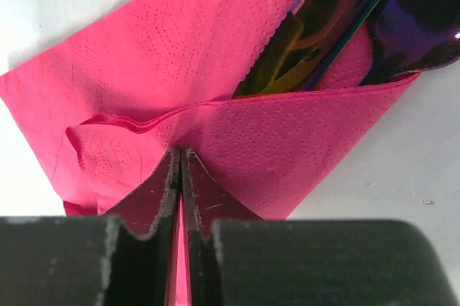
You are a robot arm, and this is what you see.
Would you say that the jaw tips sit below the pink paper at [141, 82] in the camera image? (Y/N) Y
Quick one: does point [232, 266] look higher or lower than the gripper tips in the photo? lower
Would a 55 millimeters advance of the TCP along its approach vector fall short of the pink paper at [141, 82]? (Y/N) N
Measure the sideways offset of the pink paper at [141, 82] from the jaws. 1.6 centimeters left
